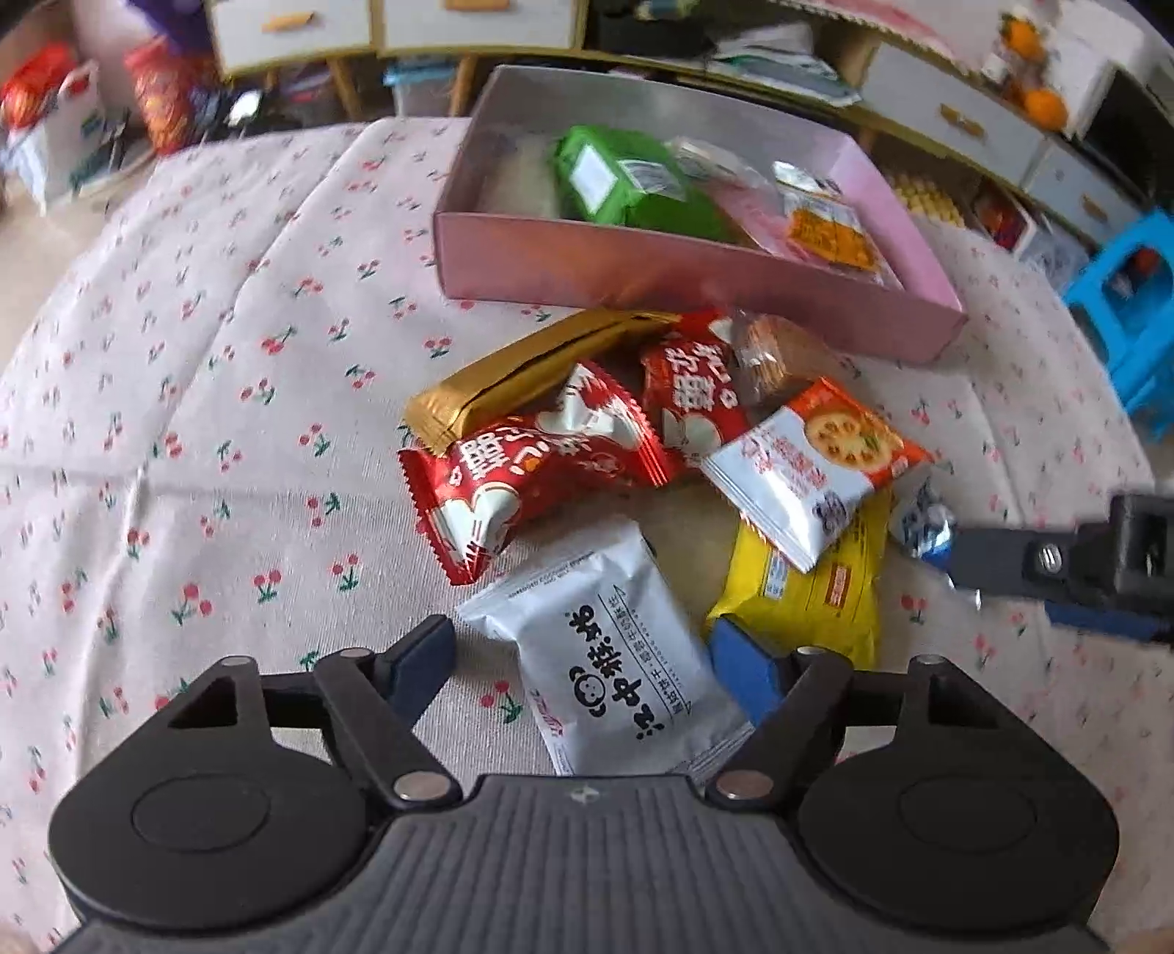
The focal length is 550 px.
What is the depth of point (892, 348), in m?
0.23
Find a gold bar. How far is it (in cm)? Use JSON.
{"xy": [529, 375], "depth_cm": 17.9}
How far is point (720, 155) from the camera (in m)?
0.24
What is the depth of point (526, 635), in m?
0.14
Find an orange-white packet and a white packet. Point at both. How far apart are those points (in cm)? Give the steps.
Orange-white packet: pixel (815, 463), depth ≈ 16.9 cm
White packet: pixel (624, 661), depth ≈ 14.3 cm
Gap in the image plane ≈ 8.6 cm
Depth gap = 16.9 - 14.3 = 2.6 cm
Straight-line distance = √(gap in the image plane² + depth gap²) = √(8.6² + 2.6²) = 9.0 cm
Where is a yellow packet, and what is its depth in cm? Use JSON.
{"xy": [815, 588], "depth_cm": 15.9}
